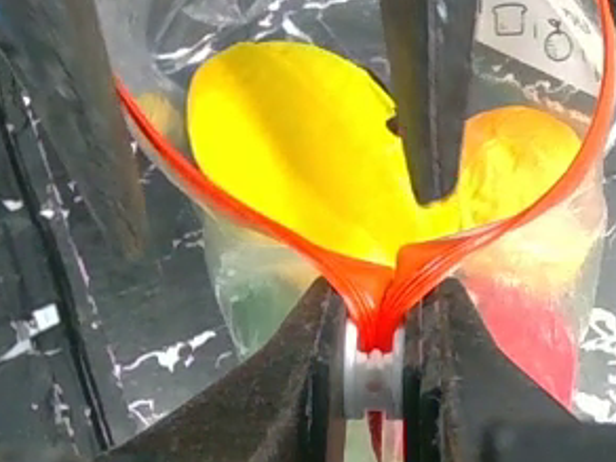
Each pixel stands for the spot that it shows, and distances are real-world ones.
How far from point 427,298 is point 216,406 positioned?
47 mm

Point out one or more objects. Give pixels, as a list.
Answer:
- red-orange zipper [608, 60]

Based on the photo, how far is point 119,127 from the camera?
0.459 ft

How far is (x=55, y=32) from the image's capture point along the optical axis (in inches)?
4.94

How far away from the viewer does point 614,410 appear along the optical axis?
0.403 m

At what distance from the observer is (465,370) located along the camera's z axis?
10.0 cm

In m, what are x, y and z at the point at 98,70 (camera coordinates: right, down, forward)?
(-0.029, -0.023, 0.133)

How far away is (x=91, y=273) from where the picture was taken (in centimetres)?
42.6

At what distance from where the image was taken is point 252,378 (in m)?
0.103

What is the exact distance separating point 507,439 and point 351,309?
99 millimetres

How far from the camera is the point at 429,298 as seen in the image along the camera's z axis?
0.133 metres

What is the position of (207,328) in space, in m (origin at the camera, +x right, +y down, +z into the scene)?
(-0.043, 0.043, 0.418)

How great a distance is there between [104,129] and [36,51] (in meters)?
0.015

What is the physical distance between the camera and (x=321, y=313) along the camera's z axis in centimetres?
12.8

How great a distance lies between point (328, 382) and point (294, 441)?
1.7cm
